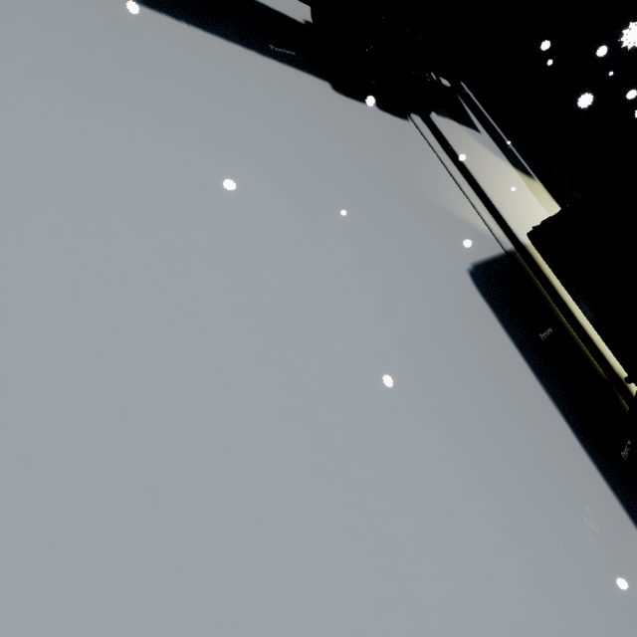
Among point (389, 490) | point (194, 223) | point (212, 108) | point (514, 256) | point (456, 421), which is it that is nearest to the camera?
point (389, 490)

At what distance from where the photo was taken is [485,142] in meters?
9.42

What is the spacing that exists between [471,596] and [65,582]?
3.74 metres

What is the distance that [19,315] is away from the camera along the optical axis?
262cm

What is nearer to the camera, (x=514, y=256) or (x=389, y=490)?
(x=389, y=490)

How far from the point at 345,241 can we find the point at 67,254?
344 centimetres

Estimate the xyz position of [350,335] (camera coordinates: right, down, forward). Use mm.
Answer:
(423, 228, 4160)

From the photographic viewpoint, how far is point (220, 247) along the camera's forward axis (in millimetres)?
3816

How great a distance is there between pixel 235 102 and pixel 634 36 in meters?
4.87

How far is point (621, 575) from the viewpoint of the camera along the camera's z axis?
15.0ft

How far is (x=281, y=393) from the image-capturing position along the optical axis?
11.1ft

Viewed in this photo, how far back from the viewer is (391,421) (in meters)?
3.89

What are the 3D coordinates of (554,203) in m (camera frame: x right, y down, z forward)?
(7.45, -3.62, 10.04)

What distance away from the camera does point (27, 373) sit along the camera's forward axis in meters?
2.49

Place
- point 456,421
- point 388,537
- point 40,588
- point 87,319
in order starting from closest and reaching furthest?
1. point 40,588
2. point 87,319
3. point 388,537
4. point 456,421

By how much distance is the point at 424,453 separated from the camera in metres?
3.89

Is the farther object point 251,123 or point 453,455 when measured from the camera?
point 251,123

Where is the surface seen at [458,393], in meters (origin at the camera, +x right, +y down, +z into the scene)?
(2.03, 1.09, 4.62)

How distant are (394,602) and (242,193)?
16.2ft

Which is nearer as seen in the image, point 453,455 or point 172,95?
point 453,455

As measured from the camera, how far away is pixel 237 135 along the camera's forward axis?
15.8ft

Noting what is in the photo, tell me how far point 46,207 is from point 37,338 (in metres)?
1.38

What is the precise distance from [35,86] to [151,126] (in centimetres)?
118
